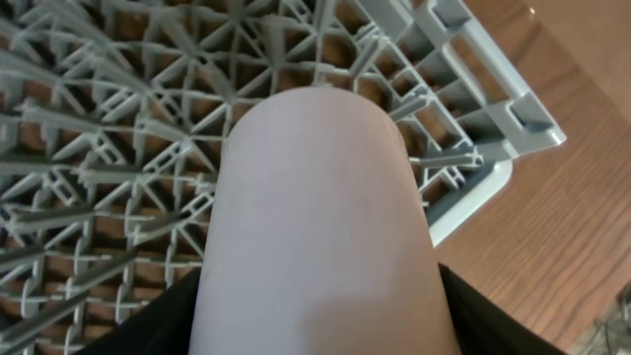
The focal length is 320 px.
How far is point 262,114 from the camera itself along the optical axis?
9.5 cm

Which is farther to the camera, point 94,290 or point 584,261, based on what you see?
point 584,261

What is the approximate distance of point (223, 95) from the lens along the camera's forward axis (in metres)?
0.285

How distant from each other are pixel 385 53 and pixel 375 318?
0.288 metres

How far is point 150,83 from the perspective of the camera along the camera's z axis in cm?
27.8

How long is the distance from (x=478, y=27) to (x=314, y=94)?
0.613 feet

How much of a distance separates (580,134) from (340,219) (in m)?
0.384

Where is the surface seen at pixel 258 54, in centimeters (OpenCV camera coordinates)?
(-4.8, -11.0, 28.9)

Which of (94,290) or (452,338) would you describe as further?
(94,290)

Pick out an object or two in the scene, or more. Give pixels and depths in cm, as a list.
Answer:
- white-pink cup (315, 227): 7.0 cm

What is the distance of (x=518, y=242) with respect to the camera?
0.327m

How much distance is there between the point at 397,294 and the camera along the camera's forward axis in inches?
2.60

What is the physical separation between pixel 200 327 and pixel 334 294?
0.109 feet

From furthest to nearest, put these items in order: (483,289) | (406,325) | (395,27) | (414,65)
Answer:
(483,289)
(414,65)
(395,27)
(406,325)

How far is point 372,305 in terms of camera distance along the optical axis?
63mm

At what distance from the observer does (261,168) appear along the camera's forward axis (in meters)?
0.083

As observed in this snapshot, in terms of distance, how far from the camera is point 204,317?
72 mm

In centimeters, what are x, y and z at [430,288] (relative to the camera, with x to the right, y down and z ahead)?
(2.7, 2.6, 7.3)
